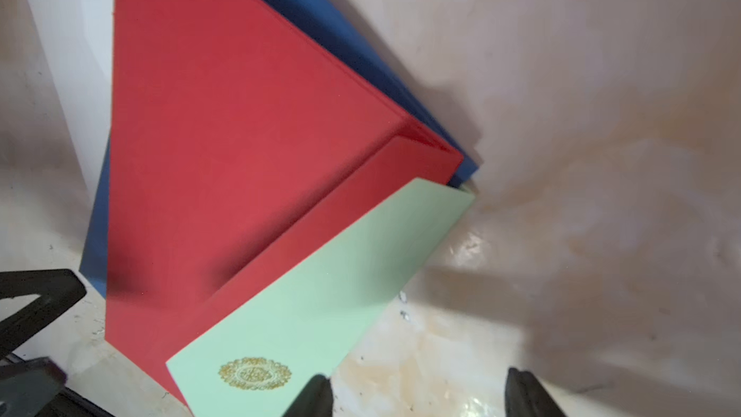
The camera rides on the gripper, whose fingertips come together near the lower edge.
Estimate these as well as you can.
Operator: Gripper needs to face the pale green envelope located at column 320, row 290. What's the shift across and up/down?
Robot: 34 mm to the left, 8 mm up
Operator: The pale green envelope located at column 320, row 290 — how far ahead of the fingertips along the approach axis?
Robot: around 28 mm
